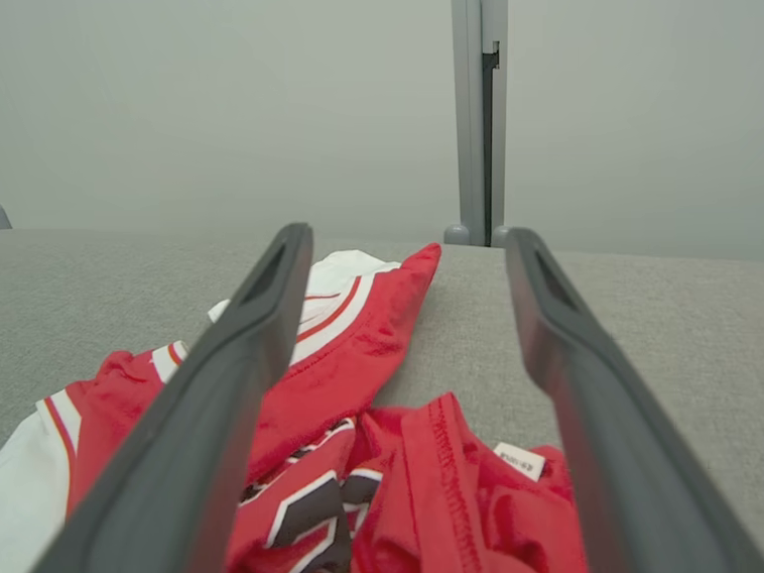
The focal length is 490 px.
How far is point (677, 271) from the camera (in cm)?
37.2
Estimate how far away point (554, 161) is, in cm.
64.6
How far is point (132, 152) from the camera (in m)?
0.82
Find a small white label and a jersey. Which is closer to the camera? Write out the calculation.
Small white label: pixel (520, 459), depth ≈ 20.4 cm
Jersey: pixel (378, 330), depth ≈ 26.6 cm
Comparison: 20.4 < 26.6
Closer: small white label
